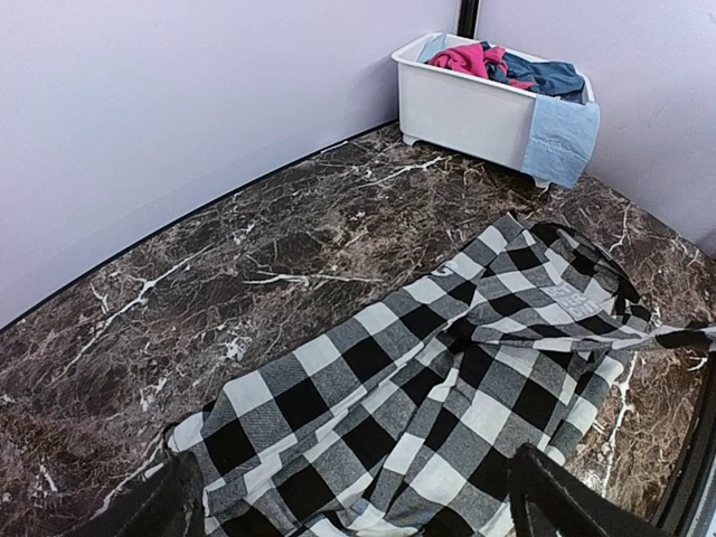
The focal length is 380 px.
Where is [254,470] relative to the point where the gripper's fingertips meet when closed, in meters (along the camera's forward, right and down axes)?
(0.201, -0.083, 0.118)

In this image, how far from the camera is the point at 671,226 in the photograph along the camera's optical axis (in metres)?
0.607

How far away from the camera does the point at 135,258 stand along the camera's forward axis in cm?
48.6

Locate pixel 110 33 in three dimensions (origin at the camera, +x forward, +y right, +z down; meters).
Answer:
(0.339, -0.287, -0.285)

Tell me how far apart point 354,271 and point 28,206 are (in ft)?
1.463

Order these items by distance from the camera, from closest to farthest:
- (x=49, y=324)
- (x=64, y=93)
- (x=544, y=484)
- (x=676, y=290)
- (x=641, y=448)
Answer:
(x=544, y=484)
(x=641, y=448)
(x=64, y=93)
(x=49, y=324)
(x=676, y=290)

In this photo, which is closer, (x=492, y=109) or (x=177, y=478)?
(x=177, y=478)

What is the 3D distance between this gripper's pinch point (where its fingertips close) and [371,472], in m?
0.249

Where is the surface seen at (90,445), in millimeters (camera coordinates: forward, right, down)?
(310, -271, 184)

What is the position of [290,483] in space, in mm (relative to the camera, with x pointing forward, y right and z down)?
(298, -51, 187)

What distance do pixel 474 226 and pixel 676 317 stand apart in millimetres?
347

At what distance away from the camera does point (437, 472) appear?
0.974 ft

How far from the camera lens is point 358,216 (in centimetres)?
54.3

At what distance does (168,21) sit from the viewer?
38.1 cm

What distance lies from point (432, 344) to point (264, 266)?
22.8 cm

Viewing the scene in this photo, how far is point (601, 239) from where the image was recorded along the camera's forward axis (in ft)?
1.712

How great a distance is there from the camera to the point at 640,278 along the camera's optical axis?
468 millimetres

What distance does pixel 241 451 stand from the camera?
30.6 cm

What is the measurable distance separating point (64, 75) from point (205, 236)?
29.6 cm

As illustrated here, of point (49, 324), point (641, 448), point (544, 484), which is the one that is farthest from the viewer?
point (49, 324)

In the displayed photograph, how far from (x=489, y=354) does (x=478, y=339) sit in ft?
0.064

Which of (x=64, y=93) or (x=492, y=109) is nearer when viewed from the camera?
(x=64, y=93)

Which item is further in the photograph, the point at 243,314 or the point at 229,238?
the point at 229,238

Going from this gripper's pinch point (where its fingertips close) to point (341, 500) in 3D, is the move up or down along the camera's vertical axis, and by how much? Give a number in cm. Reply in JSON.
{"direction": "down", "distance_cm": 14.5}

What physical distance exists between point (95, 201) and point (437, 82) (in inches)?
21.38

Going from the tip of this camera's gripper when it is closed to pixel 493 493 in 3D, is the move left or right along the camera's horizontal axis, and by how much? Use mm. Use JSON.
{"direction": "right", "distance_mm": 123}

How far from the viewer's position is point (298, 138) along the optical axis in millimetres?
643
